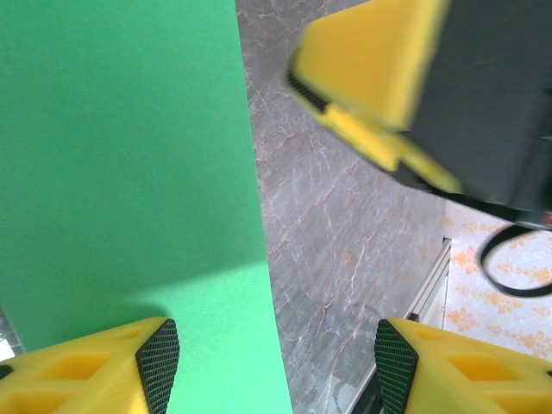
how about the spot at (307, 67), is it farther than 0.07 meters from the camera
Yes.
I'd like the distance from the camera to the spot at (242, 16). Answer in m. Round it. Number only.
0.15
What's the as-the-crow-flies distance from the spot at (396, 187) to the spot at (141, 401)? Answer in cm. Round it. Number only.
32
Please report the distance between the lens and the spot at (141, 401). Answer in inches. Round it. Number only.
3
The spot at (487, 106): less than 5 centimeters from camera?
No.
